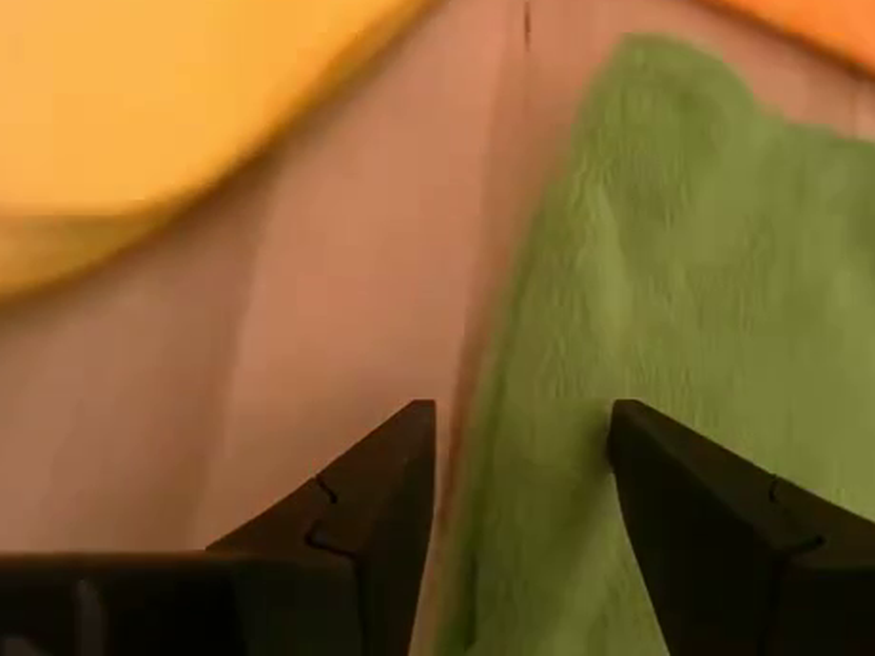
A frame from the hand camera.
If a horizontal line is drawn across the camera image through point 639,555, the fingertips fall above it.
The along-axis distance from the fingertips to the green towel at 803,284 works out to 0.028 meters.
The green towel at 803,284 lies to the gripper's right.
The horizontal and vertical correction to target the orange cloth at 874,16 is 0.088 meters to the right and 0.072 meters up.
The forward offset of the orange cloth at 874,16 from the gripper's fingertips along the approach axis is 0.077 meters.
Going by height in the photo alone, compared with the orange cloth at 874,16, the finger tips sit lower.
